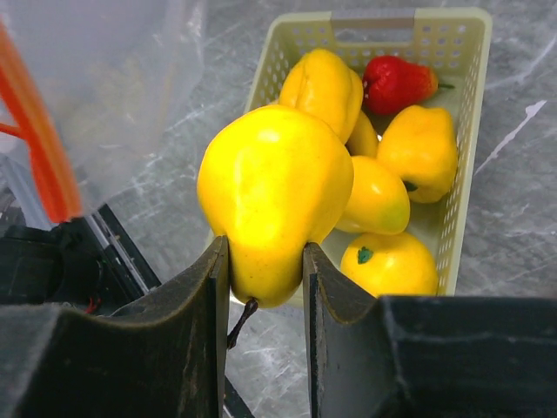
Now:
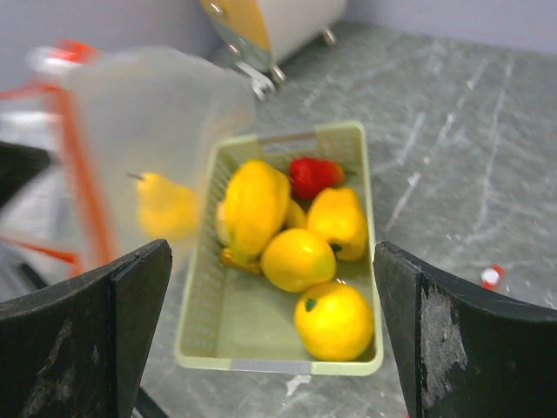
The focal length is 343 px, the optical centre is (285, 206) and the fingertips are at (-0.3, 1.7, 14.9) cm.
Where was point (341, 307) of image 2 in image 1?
[403, 269]
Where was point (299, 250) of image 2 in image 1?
[365, 188]
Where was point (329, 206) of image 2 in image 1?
[411, 132]
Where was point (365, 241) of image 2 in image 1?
[450, 185]
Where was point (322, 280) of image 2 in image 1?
[388, 234]
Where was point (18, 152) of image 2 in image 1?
out of view
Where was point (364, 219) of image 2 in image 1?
[455, 155]
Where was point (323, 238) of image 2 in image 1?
[396, 173]
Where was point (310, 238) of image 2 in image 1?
[381, 174]
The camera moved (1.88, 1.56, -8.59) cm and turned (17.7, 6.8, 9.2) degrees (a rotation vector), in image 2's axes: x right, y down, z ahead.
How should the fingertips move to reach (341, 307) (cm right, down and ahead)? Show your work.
In image 1: (403, 269)
Lens distortion: small
With the camera's turn undone = (403, 269) rotated by (-17.7, -6.8, -9.2) degrees = (386, 365)
Disparity in y = 365 - 307 = 58 px
Pixels from centre = 365 - 206 = 159 px
Depth = (focal length * move down - pixels from centre * move ahead) / disparity = (343 * 1.56 - 159 * (-8.59)) / 58 = (535.08 - (-1365.81)) / 58 = 1900.89 / 58 = 32.8 cm
Right of the camera = (x - centre x) * depth / focal length = (341 - 285) * 32.8 / 343 = 5.4 cm
Down from the camera = (y - centre y) * depth / focal length = (307 - 206) * 32.8 / 343 = 9.7 cm
From the fingertips = (right, down, depth) - fingertips = (5.4, 9.7, 32.8) - (-0.3, 1.7, 14.9) = (5.7, 8.0, 17.9) cm
If I closed now, would that point be between the fingertips? no
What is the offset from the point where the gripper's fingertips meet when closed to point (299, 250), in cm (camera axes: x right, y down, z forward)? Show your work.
In image 1: (365, 188)
Lens distortion: small
With the camera's turn undone = (365, 188) rotated by (-17.7, -6.8, -9.2) degrees = (329, 285)
Disparity in y = 285 - 250 = 35 px
Pixels from centre = 285 - 206 = 79 px
Depth = (focal length * move down - pixels from centre * move ahead) / disparity = (343 * 1.56 - 79 * (-8.59)) / 35 = (535.08 - (-678.61)) / 35 = 1213.69 / 35 = 34.7 cm
Right of the camera = (x - centre x) * depth / focal length = (299 - 285) * 34.7 / 343 = 1.4 cm
Down from the camera = (y - centre y) * depth / focal length = (250 - 206) * 34.7 / 343 = 4.5 cm
From the fingertips = (right, down, depth) - fingertips = (1.4, 4.5, 34.7) - (-0.3, 1.7, 14.9) = (1.7, 2.8, 19.8) cm
If I closed now, would that point be between the fingertips? no
